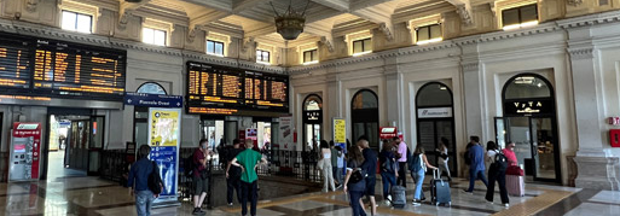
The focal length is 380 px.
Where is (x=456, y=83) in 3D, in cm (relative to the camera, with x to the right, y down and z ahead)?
(474, -82, 1354)

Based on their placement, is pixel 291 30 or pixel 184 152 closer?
pixel 291 30

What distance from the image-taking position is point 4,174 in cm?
951

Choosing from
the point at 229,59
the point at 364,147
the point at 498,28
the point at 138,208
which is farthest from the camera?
the point at 229,59

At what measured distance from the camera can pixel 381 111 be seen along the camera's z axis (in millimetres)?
15222

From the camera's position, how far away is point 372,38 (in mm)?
15608

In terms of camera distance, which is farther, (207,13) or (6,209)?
(207,13)

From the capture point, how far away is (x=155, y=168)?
498 cm

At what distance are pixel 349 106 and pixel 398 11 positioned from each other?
422 cm

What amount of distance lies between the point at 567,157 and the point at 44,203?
13.0m

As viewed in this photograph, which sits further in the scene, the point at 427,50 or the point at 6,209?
the point at 427,50

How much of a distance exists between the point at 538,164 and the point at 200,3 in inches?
433

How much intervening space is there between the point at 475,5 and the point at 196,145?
10572 mm

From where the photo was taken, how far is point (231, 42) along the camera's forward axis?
15705 millimetres

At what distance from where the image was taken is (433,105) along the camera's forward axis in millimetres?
14170

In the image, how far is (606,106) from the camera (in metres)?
11.2

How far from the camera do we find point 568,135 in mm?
11732

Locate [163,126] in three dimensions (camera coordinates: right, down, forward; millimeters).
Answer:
(-2878, 357, 7213)

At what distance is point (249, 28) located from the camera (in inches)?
614

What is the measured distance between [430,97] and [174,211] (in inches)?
405

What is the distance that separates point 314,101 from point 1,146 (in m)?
11.9

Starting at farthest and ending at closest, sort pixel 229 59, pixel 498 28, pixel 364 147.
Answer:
1. pixel 229 59
2. pixel 498 28
3. pixel 364 147

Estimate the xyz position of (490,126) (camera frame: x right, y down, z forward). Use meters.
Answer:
(5.42, 0.54, 12.73)
